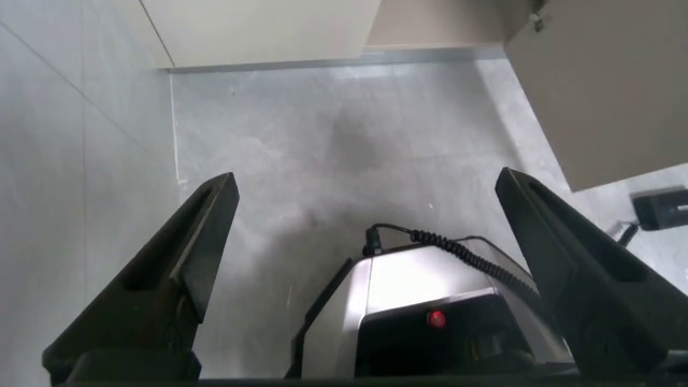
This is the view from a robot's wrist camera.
What is the depth value of pixel (314, 178) (metres)? Roughly is fine. Answer: 0.81
Is pixel (452, 51) farther from the camera than pixel (638, 162)? Answer: yes
Can you tell me which is farther away, pixel (91, 221) or pixel (200, 84)? Answer: pixel (200, 84)
what's the real distance pixel (200, 84) to pixel (638, 162)
In metres, please. Roughly is fine. Answer: 0.91
Let me know the depth of pixel (366, 190). In metres, please. Roughly is fine. Answer: 0.83
